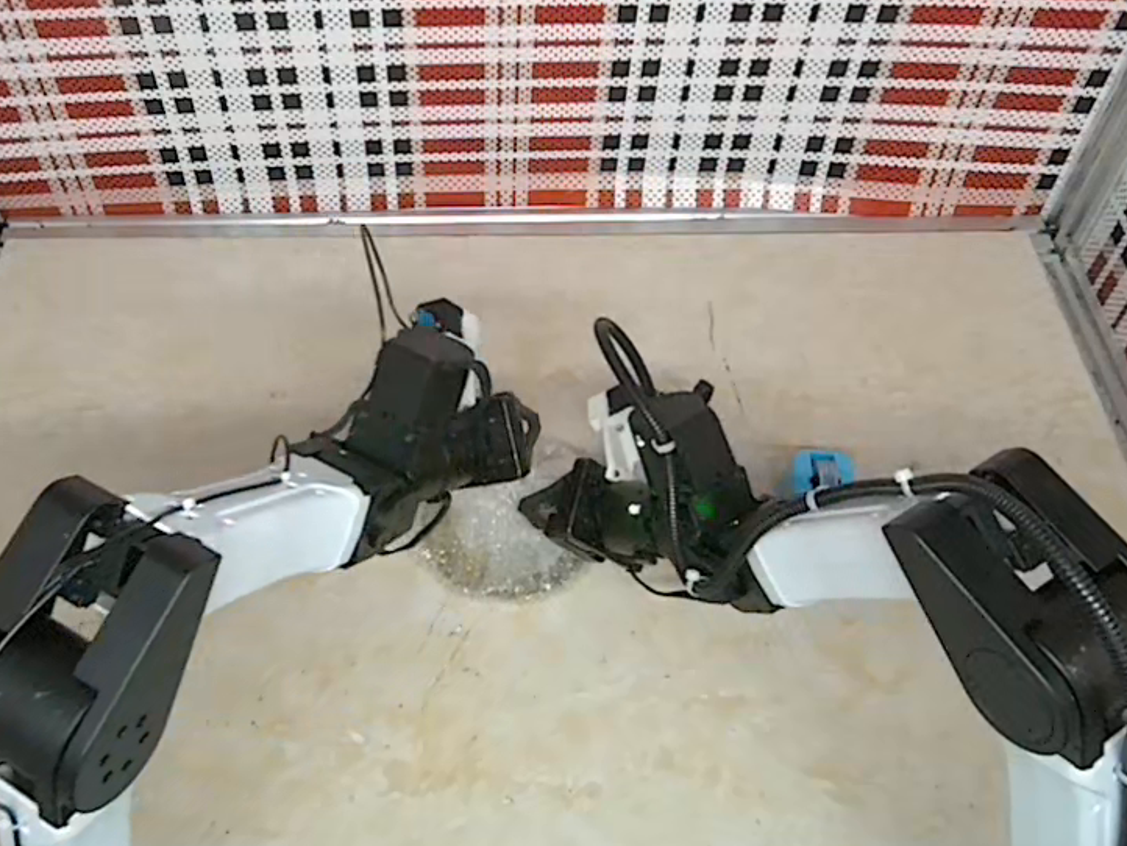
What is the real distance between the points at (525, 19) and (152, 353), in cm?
49.0
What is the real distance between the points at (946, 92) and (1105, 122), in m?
0.161
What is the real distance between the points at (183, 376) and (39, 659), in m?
0.611
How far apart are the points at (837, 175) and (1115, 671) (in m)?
0.808
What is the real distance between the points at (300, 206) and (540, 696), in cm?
62.8
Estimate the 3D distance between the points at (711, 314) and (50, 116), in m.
0.704
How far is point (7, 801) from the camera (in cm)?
53.3
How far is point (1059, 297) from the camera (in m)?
1.197
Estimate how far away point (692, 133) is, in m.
1.227
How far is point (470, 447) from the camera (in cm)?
84.8
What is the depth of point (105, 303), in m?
1.154
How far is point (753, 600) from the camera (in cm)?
75.9
